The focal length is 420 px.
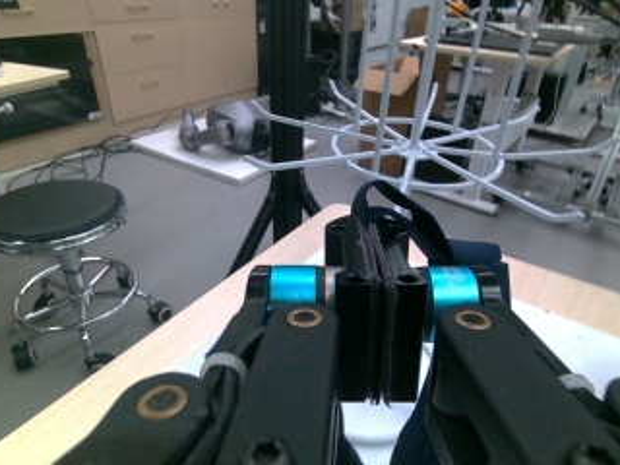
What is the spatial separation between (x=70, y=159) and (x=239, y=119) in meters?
0.991

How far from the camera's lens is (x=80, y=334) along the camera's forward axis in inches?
43.64

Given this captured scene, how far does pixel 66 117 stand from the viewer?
7.852 ft

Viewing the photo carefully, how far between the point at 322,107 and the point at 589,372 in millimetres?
3054

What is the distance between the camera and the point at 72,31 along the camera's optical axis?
226.8 centimetres

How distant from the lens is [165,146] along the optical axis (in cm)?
249.5

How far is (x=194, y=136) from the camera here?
2.381 m

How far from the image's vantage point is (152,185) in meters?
2.118

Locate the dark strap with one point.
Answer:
(427,231)

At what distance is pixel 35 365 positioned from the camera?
3.770 ft

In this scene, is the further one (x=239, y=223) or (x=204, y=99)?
(x=204, y=99)

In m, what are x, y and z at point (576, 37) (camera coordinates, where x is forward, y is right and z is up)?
(1.427, 0.928, 0.679)

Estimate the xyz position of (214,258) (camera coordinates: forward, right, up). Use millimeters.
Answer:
(1598, -360, -98)

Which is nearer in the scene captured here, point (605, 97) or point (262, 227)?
point (262, 227)

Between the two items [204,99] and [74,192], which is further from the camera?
[204,99]

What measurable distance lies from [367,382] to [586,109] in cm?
387.0

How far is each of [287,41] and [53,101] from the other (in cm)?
169.8

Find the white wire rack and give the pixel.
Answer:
(415,146)

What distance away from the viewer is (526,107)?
2.174 meters
